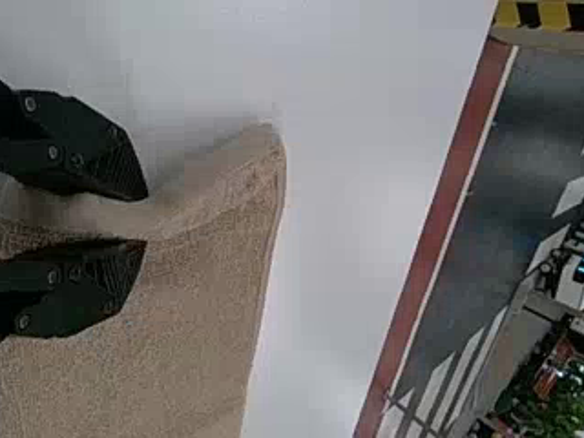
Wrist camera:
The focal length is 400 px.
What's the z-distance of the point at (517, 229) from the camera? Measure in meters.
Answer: 4.495 m
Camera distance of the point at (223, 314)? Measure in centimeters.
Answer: 27.8 cm
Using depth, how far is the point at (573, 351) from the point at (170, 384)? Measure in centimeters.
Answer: 1328.6 cm
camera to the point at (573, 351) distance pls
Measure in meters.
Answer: 10.647 m
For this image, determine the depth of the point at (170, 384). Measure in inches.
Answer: 10.6 in
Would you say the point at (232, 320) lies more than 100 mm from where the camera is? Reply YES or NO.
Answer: YES
